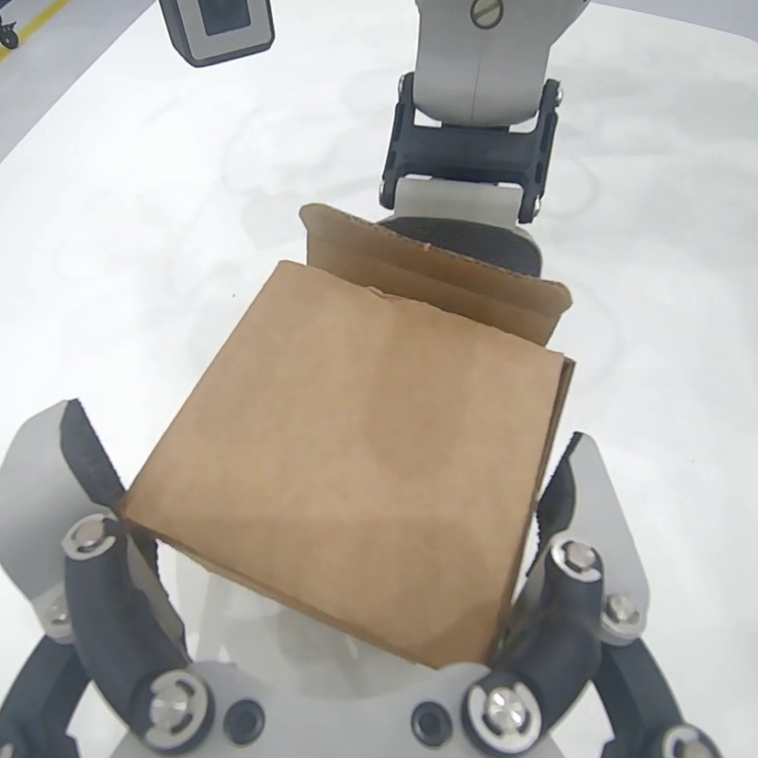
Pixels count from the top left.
Operator: Let's figure out how wide the carton at <359, 462> is. In centimetres, please. Return JSON.
Robot: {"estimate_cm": 8.0}
